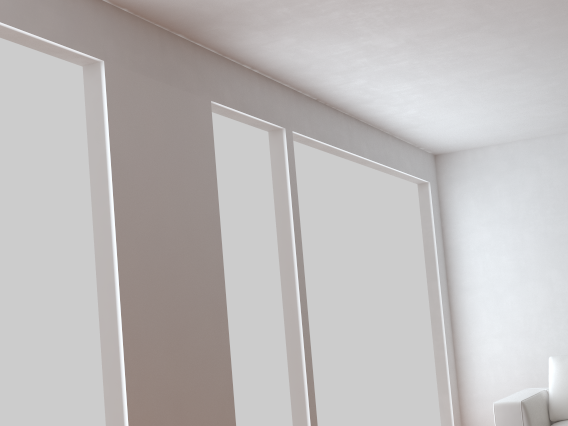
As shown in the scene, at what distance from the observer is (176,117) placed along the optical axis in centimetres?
391

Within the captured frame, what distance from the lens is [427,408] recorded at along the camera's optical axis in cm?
840

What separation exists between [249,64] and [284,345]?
15.3 ft

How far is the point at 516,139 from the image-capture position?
7008mm

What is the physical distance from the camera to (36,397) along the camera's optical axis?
26.1 feet

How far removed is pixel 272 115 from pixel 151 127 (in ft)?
3.81

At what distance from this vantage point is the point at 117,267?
3.39 metres

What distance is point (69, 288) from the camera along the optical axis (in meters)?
8.33

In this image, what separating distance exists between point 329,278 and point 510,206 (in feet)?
7.74

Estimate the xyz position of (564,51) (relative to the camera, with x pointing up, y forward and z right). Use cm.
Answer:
(86, 476, 149)

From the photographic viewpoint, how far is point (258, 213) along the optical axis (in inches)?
351

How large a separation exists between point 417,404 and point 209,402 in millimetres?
4979

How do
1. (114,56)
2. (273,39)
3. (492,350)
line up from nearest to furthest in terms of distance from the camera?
1. (114,56)
2. (273,39)
3. (492,350)

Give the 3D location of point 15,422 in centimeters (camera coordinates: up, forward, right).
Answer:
(-185, 776, -237)

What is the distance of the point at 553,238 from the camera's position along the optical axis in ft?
22.6

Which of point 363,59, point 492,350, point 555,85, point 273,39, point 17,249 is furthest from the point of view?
point 17,249

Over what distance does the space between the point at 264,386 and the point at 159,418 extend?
518cm

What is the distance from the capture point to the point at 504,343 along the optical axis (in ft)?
22.9

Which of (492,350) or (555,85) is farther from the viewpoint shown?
(492,350)

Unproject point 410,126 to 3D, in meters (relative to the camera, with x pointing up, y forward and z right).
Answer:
(0.60, 6.24, 0.88)

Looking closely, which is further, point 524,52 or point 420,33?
point 524,52

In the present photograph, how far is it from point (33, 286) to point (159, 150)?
4893 millimetres

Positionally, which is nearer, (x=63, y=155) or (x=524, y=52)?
(x=524, y=52)
